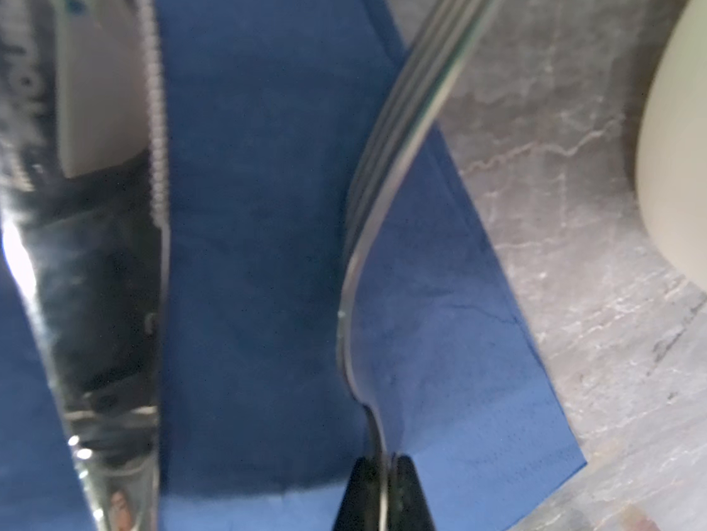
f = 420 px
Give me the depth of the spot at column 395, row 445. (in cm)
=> 10.2
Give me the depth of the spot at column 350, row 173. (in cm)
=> 6.4
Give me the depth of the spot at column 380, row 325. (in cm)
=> 8.2
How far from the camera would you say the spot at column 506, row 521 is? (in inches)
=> 6.0
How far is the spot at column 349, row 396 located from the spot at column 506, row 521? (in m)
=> 0.104
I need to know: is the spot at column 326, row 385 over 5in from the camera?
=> no
